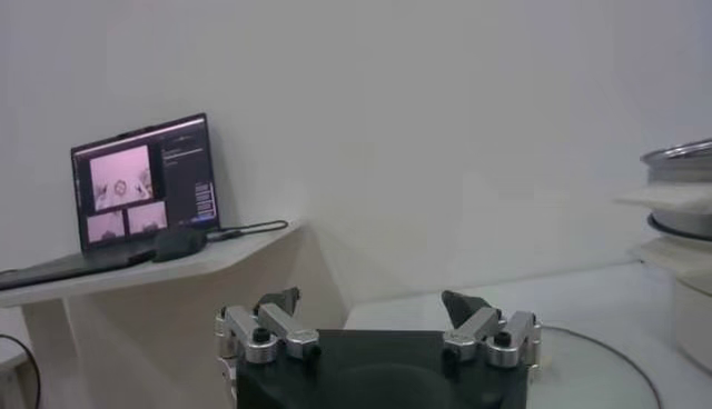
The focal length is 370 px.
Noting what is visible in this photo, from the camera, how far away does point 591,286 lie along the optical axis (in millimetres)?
607

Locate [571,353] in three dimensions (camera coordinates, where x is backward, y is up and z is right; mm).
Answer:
(-448, -182, 263)

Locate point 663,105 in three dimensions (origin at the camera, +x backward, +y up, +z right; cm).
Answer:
(-62.5, 17.5, 52.8)

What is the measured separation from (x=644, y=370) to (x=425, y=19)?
63.5cm

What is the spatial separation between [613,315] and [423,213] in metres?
0.349

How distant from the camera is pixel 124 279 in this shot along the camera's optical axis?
472 millimetres

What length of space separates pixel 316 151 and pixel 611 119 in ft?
1.809

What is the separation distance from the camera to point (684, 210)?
311 mm

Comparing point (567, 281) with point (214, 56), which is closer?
point (567, 281)

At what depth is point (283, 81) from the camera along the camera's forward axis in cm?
75.8

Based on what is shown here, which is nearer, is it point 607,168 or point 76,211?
point 607,168

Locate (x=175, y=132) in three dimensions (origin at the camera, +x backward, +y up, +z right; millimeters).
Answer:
(-785, 158, -394)

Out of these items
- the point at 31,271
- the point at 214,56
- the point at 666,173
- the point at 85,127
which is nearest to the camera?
the point at 666,173

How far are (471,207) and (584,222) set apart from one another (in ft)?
0.675

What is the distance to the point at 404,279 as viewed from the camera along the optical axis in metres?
0.758

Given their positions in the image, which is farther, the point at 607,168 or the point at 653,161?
the point at 607,168

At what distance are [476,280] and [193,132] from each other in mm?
662

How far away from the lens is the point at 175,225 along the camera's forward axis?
77.3 centimetres

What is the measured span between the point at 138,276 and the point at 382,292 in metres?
0.460

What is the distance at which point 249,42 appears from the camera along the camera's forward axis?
0.762 metres

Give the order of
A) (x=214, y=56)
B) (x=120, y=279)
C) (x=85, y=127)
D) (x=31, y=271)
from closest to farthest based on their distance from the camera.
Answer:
(x=120, y=279) < (x=31, y=271) < (x=214, y=56) < (x=85, y=127)

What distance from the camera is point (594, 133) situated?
65.3cm

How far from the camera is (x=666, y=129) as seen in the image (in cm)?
62.8
